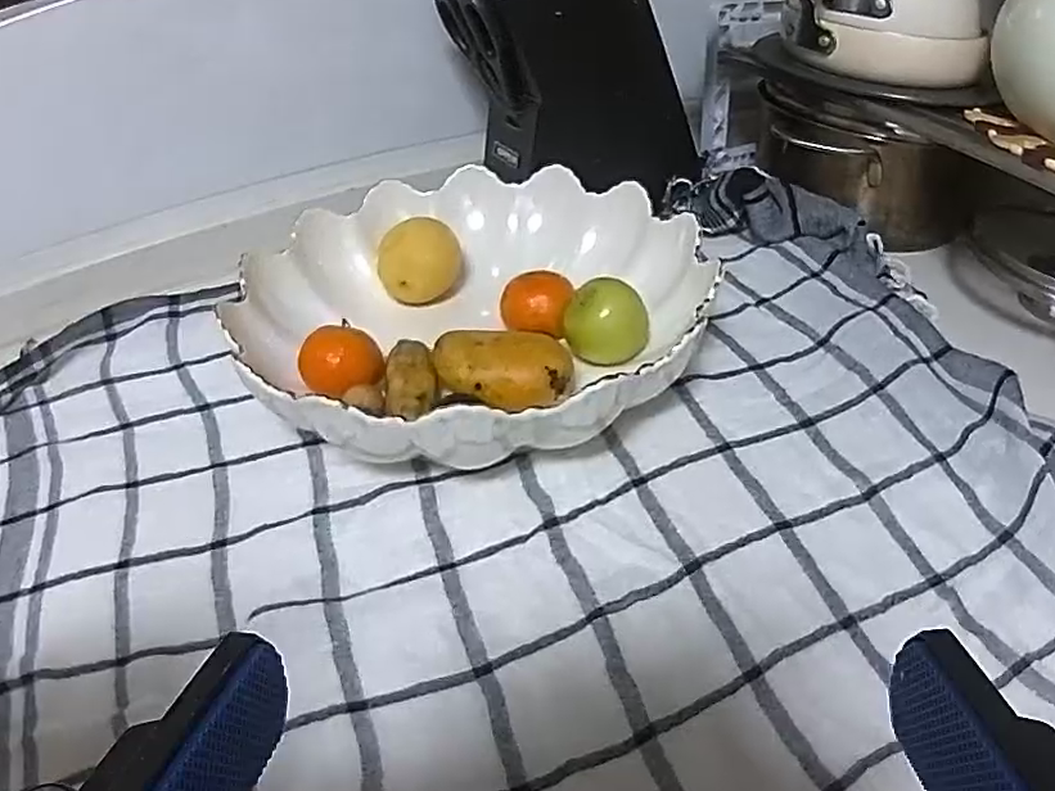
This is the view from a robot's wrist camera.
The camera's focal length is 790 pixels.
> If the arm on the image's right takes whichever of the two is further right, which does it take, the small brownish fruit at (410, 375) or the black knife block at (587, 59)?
the black knife block
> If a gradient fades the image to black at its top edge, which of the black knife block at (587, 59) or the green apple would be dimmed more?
the black knife block
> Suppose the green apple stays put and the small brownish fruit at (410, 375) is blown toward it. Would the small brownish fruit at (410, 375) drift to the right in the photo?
yes
